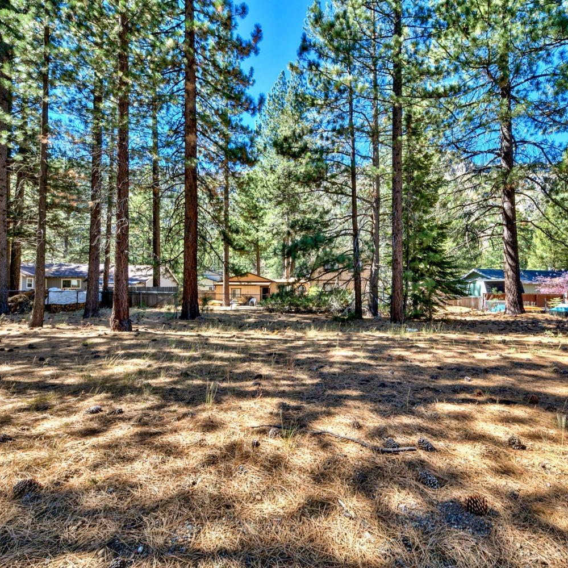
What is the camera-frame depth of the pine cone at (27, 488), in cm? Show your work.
Opposite edges: (11, 492), (38, 482)
True size across the view ~ 13.7 cm
Size in the image = sqrt((38 - 11)**2 + (492 - 482)**2) = 29 px
Focal length ~ 320 px
Distance from the camera = focal length * true size / size in the image = 320 * 13.7 / 29 = 151.2 cm
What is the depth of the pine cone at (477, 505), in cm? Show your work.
Opposite edges: (463, 504), (488, 504)
True size across the view ~ 11.0 cm
Size in the image = 488 - 463 = 25 px
Distance from the camera = focal length * true size / size in the image = 320 * 11.0 / 25 = 140.8 cm
